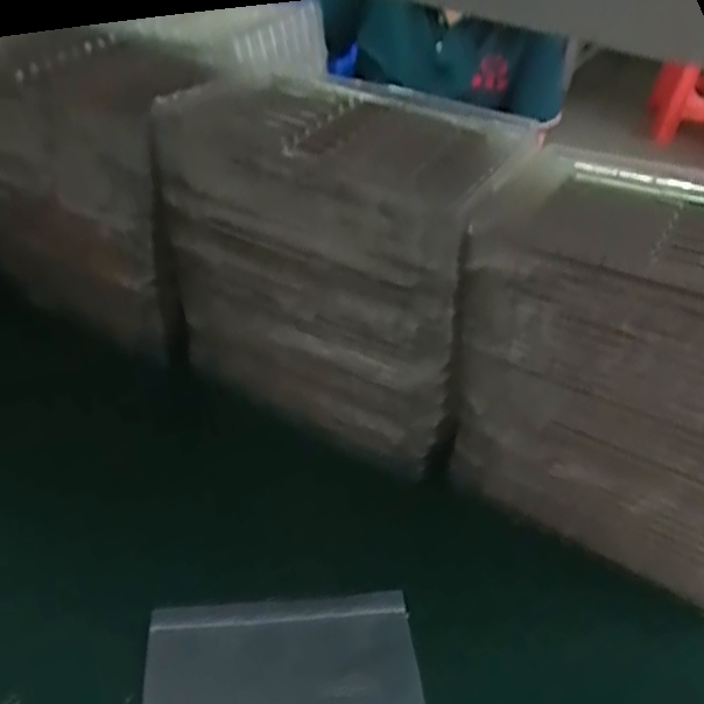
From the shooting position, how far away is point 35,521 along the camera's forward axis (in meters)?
0.889

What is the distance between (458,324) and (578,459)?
5.80 inches

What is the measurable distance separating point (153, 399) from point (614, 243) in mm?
534

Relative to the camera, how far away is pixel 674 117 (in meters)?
2.324

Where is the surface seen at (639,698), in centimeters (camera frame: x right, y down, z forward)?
(22.7, 27.5, 58.4)

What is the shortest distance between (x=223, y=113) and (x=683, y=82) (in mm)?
2043

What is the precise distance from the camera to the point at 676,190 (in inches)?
21.24

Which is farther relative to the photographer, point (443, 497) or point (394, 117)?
point (443, 497)

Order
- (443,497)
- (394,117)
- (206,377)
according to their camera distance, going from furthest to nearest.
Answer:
1. (206,377)
2. (443,497)
3. (394,117)

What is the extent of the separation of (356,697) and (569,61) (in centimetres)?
234.7

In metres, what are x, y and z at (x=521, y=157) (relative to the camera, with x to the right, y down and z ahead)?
(0.128, -0.147, 0.559)

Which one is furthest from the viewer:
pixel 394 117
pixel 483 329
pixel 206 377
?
pixel 206 377

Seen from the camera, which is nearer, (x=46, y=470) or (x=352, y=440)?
(x=352, y=440)

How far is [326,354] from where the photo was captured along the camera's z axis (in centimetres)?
63.4

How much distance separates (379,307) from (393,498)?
0.225m

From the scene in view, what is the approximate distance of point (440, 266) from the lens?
1.718 ft

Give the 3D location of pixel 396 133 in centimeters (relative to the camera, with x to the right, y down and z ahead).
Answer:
(3.6, -17.4, 58.9)

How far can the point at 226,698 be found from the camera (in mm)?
526

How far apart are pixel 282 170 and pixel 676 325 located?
29.1cm

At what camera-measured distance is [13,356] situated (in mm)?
813

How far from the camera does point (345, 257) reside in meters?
0.553

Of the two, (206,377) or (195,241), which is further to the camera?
(206,377)

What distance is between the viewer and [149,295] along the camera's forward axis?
0.681 meters
